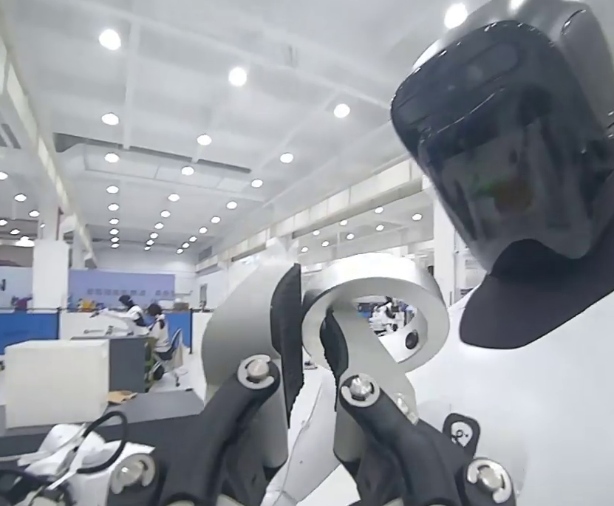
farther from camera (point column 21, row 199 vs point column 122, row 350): point column 21, row 199
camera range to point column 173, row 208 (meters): 7.85
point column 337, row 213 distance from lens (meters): 7.82
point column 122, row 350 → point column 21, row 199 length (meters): 5.75
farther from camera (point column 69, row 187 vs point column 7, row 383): point column 69, row 187
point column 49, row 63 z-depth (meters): 4.84
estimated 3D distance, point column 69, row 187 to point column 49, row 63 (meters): 3.12
